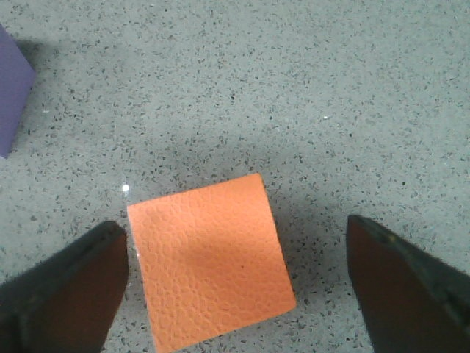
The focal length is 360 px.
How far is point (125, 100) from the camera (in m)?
0.232
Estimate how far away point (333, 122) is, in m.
0.243
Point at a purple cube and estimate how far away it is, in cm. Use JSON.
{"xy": [17, 73], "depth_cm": 20.9}
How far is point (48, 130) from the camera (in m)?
0.220
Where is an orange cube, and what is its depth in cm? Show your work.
Location: (216, 277)
Edges: (189, 190), (227, 331)
Size in pixels = √((227 − 189)² + (331 − 190)²) = 146 px
True size ≈ 5.7 cm
Depth = focal length × true size ÷ size in pixels = 360 × 5.7 ÷ 146 = 14.1 cm
